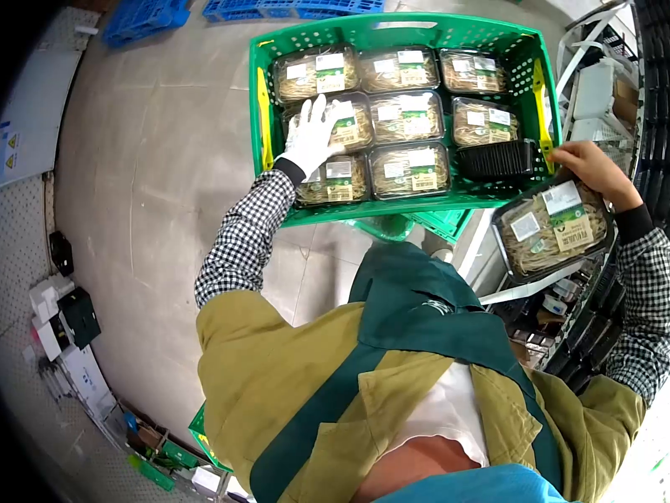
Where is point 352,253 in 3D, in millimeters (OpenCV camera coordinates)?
(98, 9, 1430)

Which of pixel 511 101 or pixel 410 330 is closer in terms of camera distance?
pixel 410 330

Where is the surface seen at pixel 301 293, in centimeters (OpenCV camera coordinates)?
(-20.2, 24.9, 153.3)

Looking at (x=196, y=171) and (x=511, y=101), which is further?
(x=196, y=171)

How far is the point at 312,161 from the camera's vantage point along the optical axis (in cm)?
42.3

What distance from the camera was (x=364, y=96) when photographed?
0.46m

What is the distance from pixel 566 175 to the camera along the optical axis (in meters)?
0.24

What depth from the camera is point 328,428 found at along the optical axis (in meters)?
0.16

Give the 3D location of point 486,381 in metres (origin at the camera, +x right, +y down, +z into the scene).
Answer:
(0.131, 0.117, 0.180)

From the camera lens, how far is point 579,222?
0.22 meters

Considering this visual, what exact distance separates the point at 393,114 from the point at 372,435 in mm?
562

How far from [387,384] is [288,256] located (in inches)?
52.36

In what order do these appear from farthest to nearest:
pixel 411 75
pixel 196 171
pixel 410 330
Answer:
pixel 196 171, pixel 411 75, pixel 410 330

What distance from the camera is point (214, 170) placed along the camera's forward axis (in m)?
1.39

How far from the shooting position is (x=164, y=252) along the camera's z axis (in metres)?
1.62

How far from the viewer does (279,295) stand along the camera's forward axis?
5.144 ft

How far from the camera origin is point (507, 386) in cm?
18.1

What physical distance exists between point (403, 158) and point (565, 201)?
356 millimetres

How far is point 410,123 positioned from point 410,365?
1.605 ft

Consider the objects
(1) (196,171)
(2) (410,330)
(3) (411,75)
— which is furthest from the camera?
(1) (196,171)

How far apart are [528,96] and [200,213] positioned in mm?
1691

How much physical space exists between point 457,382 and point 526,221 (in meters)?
0.25
